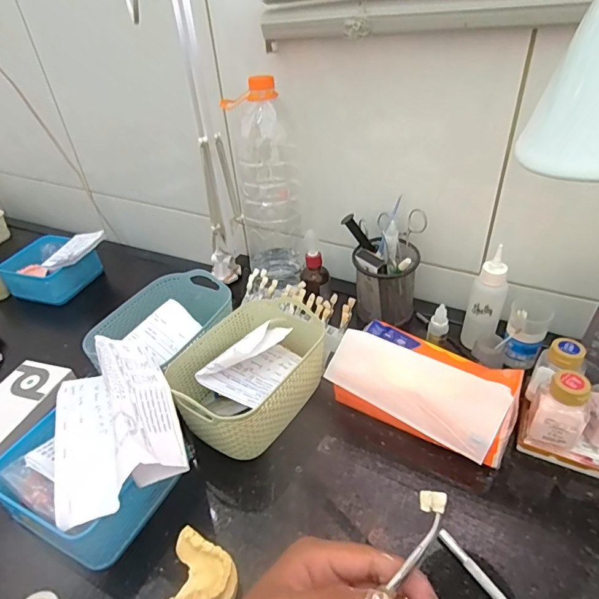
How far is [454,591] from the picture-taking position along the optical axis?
34.7 cm

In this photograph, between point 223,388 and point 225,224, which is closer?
point 223,388

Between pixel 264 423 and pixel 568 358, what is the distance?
11.64 inches

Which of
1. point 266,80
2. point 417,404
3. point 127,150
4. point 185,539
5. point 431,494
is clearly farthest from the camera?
point 127,150

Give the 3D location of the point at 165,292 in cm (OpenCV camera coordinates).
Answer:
(-17.6, -0.9, 57.3)

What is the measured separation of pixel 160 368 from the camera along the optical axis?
44.2cm

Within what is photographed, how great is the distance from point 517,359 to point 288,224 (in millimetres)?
342

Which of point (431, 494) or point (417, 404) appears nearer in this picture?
point (431, 494)

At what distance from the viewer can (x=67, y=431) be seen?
1.318 feet

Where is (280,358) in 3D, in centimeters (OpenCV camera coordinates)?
(-2.2, 6.8, 51.0)

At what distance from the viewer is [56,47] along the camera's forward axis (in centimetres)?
82.8

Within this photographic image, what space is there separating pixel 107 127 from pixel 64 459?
0.845m

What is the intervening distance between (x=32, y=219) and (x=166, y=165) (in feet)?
1.287

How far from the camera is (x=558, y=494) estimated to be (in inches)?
15.72

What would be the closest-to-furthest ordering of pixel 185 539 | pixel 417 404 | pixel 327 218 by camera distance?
pixel 185 539 < pixel 417 404 < pixel 327 218

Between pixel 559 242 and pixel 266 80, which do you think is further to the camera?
pixel 559 242

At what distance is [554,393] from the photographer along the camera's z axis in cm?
39.1

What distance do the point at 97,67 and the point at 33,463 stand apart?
0.820 m

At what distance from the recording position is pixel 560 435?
1.323ft

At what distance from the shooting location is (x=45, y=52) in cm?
82.2

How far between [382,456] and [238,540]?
0.160 m

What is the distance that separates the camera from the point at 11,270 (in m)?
0.824

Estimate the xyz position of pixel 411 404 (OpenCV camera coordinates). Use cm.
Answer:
(11.2, 10.6, 43.9)
